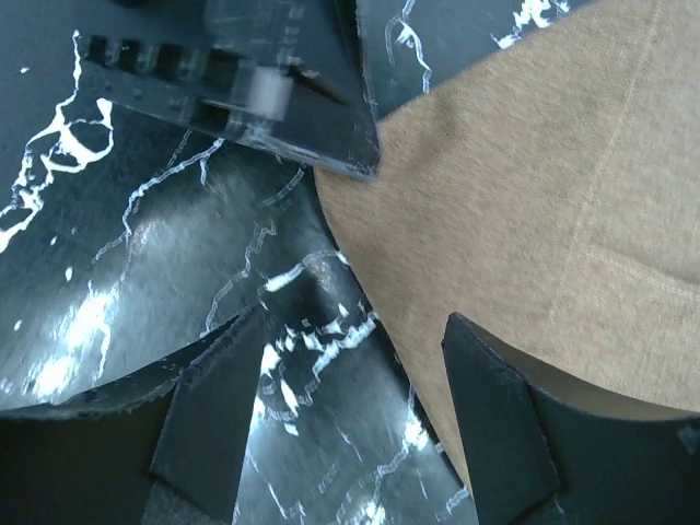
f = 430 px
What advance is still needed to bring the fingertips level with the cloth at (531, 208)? 8.2 cm.
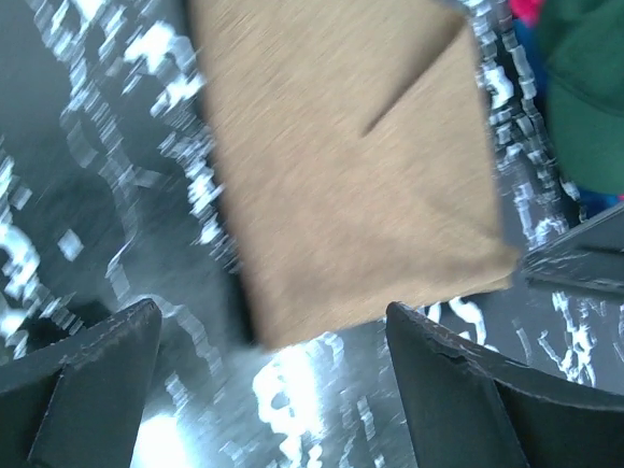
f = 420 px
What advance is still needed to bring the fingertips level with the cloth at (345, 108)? 17.7 cm.
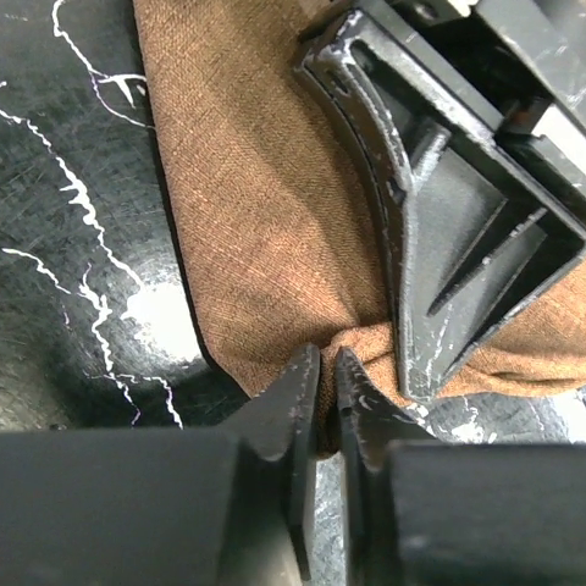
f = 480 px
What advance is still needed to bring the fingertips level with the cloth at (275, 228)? 3.6 cm.
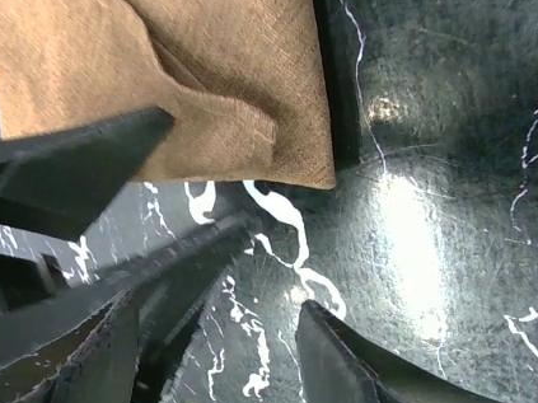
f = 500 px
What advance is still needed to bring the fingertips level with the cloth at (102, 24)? 14.6 cm.
